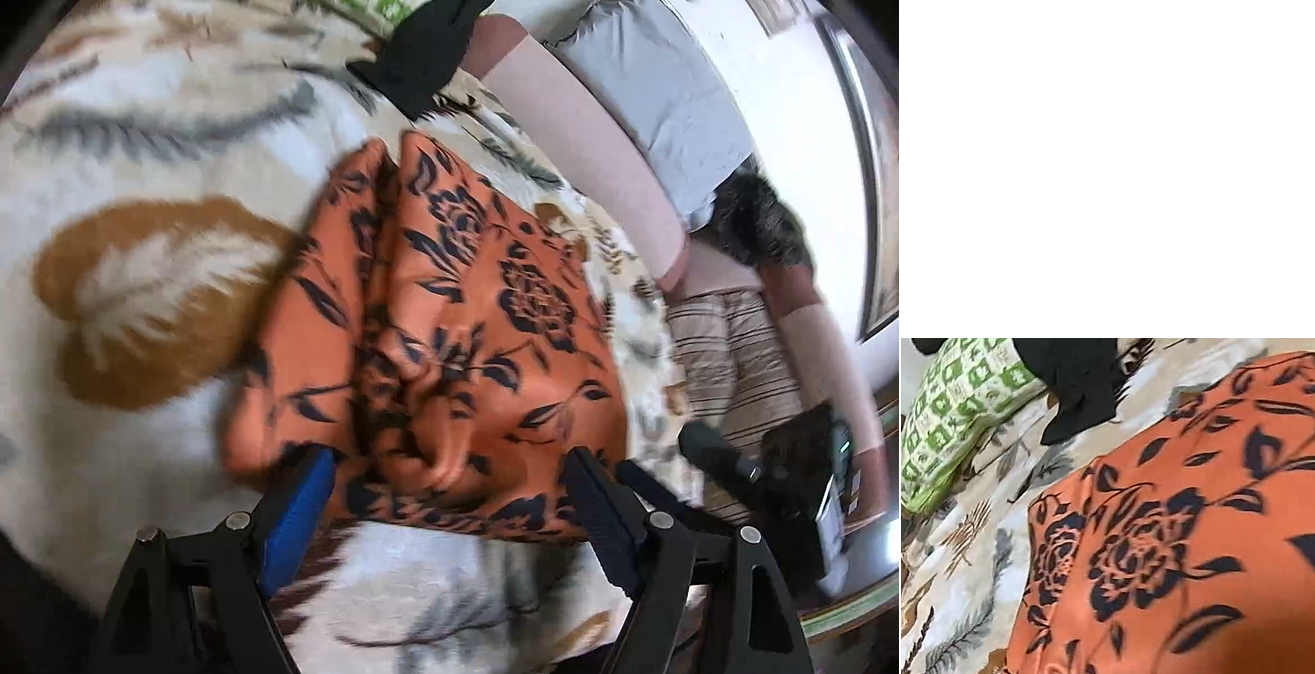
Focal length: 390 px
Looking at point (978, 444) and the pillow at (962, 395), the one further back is point (978, 444).
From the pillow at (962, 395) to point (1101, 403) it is 25.0 centimetres.
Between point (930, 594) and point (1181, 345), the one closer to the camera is point (1181, 345).
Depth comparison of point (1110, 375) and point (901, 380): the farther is point (901, 380).
